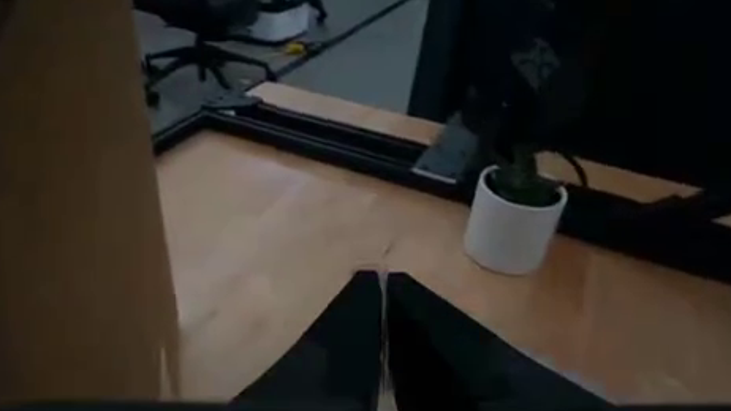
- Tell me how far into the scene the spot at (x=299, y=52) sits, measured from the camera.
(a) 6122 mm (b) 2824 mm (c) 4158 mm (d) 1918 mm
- b
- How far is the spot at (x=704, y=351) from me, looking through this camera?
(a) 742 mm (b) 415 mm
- b
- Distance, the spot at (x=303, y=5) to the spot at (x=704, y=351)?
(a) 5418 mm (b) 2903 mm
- b
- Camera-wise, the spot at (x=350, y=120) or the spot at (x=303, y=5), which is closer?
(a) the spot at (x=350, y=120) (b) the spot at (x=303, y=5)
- a
